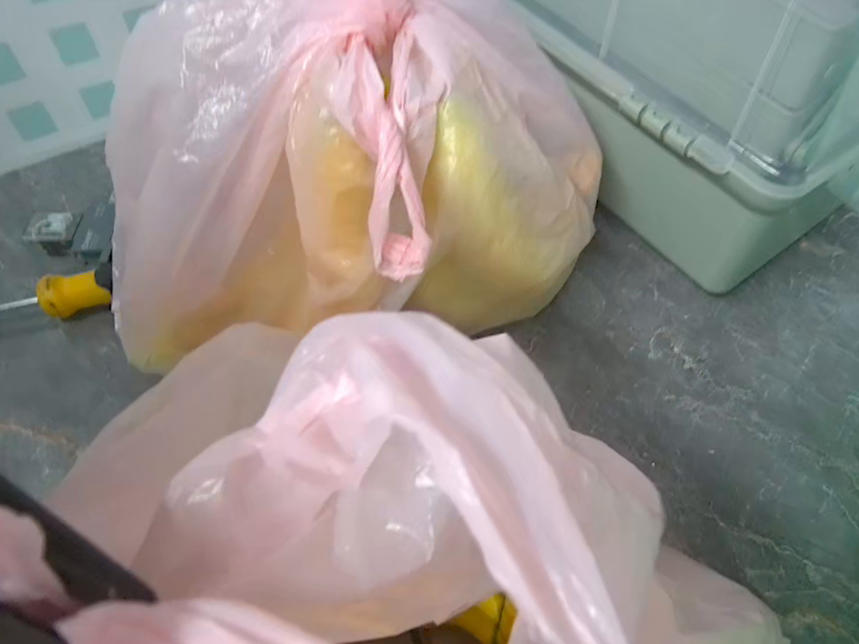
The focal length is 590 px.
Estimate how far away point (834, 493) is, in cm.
37.3
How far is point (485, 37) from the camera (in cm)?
32.3
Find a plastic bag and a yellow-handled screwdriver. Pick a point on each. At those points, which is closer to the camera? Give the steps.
Plastic bag: pixel (353, 156), depth ≈ 25.6 cm
Yellow-handled screwdriver: pixel (67, 295), depth ≈ 39.9 cm
Depths: 25.6 < 39.9
Answer: plastic bag
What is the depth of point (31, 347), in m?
0.392
